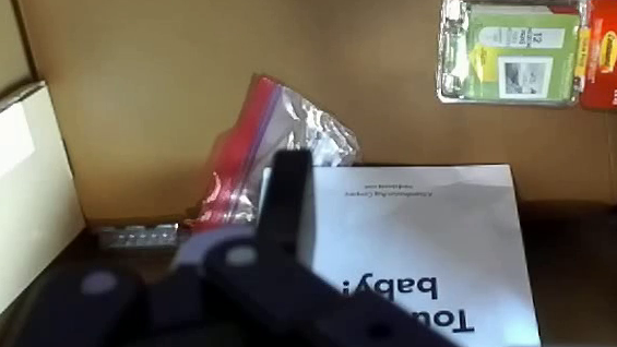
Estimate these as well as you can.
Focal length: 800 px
**depth from camera for point x=50, y=241
In centimeters, please. Number only.**
83.0

**Depth of point x=224, y=336 from the viewer? In centimeters, please. Number only.**
11.6

**Guess how far point x=325, y=215 is from the lens. In centimeters, please. Number only.**
72.3

**Q: distance between point x=288, y=214 and point x=369, y=330? In centimeters, please. Number only.**
4.2

**From where this photo was taken, how far away is point x=288, y=214? In centimeters, please. Number only.**
13.2

**Estimate the true distance between point x=276, y=72 and point x=50, y=241. In centimeters, please. Number only.**
29.1

**how far between point x=452, y=70 and point x=224, y=336
In centimeters, please. Number only.**
59.8

**Of point x=452, y=70 and point x=369, y=330, which lies nearer to the camera?**
point x=369, y=330

